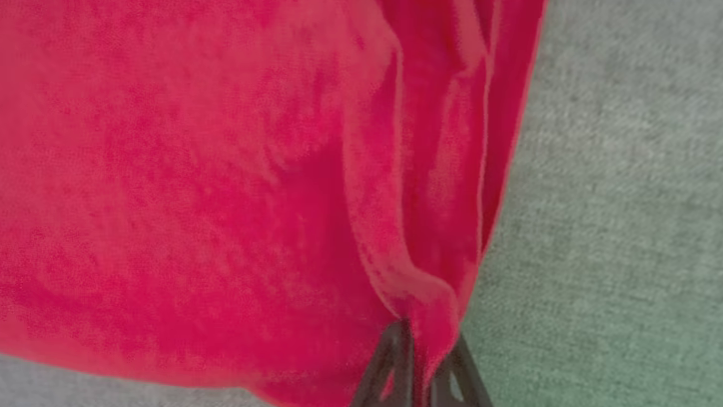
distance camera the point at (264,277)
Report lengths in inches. 4.1 in
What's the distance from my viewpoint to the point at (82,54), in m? 0.110 m
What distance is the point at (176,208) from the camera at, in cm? 10.9 cm
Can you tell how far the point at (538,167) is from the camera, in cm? 8.8 cm
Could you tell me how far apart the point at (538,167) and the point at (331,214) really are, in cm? 4.1 cm
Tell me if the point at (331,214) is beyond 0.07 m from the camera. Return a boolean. True
